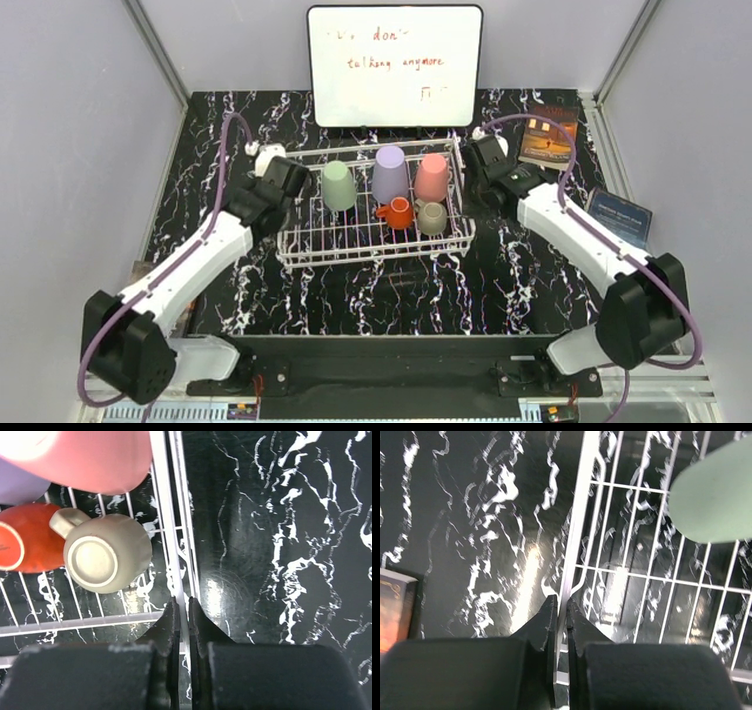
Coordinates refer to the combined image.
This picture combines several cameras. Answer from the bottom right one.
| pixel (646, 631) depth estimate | 11 in |
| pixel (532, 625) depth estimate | 4 in |
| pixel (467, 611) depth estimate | 12 in |
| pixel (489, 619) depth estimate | 12 in |
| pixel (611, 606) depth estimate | 11 in |
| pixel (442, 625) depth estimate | 12 in |
